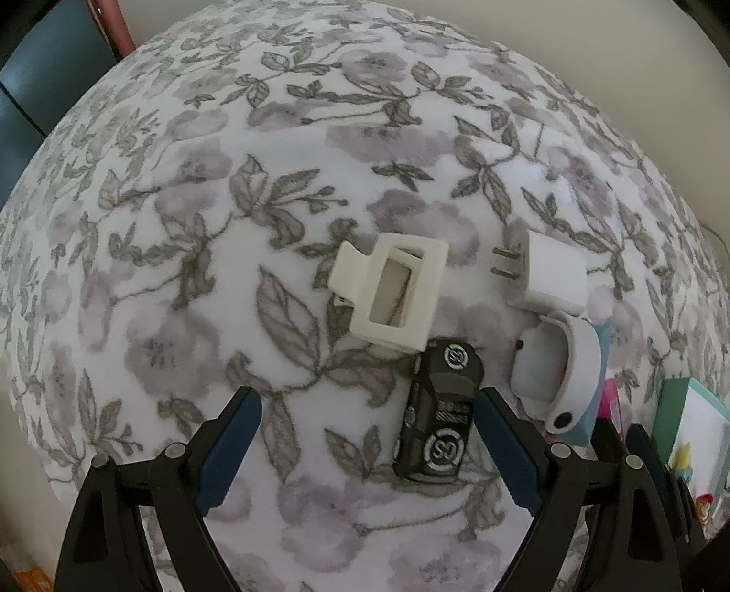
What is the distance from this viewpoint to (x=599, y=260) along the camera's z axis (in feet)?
0.537

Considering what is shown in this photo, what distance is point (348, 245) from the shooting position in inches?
5.01

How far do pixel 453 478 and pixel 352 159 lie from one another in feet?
0.607

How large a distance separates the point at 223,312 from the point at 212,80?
0.807 ft

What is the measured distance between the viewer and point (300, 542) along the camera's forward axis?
4.51 inches

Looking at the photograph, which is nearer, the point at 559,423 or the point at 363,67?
the point at 559,423

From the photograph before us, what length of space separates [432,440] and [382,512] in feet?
0.187

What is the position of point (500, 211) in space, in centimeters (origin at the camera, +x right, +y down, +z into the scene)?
(8.6, -5.5, 16.9)

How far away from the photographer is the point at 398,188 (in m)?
0.169

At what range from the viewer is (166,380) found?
0.135m

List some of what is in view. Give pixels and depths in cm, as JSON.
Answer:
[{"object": "open white round case", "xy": [552, 370], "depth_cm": 12.6}, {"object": "black toy car", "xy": [439, 417], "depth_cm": 11.2}, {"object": "white charger plug", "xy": [549, 269], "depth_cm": 13.2}]

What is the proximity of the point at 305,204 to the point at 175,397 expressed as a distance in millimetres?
134

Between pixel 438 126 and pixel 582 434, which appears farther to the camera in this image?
pixel 438 126

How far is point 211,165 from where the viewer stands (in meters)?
0.168

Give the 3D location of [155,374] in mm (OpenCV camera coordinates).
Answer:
(-122, 44, 135)

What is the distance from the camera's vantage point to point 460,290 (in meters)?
0.154

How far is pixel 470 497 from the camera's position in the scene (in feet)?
0.408
